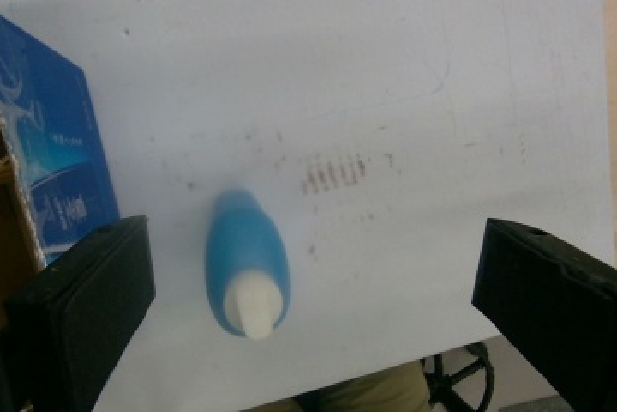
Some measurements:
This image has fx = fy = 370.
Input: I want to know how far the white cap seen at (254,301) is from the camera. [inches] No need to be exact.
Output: 8 inches.
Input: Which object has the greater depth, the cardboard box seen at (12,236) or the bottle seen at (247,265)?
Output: The cardboard box.
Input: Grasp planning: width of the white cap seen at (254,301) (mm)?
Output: 31 millimetres.
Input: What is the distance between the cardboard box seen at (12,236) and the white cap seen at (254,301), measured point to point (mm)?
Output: 271 millimetres.
